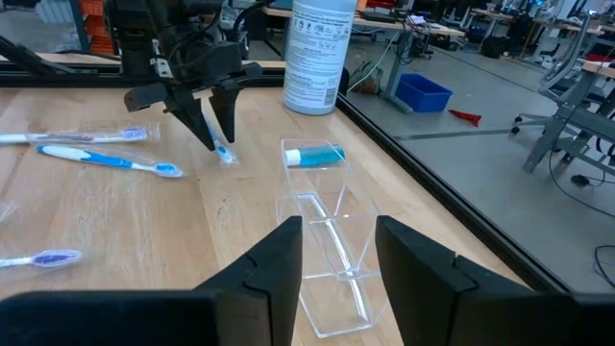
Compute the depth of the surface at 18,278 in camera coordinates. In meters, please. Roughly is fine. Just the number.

0.25

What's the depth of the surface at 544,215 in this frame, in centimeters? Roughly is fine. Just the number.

194

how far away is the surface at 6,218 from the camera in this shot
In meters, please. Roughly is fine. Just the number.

0.29

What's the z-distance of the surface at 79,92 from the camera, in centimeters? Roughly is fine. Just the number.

52

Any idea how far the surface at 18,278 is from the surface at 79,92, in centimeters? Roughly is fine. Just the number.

38

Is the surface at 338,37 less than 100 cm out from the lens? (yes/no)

Yes.

